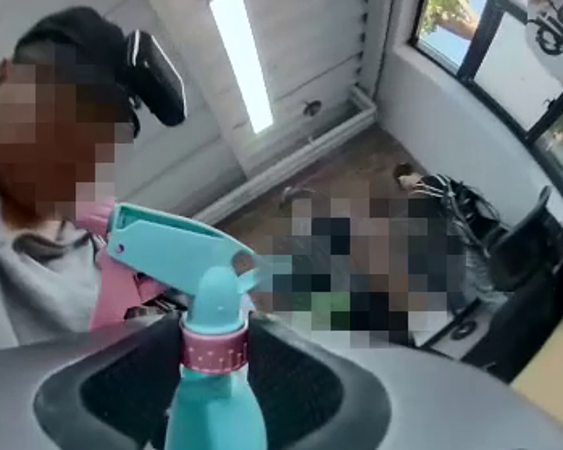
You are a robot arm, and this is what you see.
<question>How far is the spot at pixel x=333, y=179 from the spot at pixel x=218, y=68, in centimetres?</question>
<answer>195.4 cm</answer>
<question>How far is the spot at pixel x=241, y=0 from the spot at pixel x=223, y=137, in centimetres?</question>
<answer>147.4 cm</answer>
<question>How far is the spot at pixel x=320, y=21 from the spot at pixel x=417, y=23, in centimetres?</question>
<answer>109.6 cm</answer>
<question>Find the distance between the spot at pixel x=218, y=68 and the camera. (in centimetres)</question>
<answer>162.6 cm</answer>
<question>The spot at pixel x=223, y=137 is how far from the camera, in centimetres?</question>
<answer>234.1 cm</answer>
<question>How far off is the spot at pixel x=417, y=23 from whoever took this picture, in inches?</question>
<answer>75.8 in</answer>
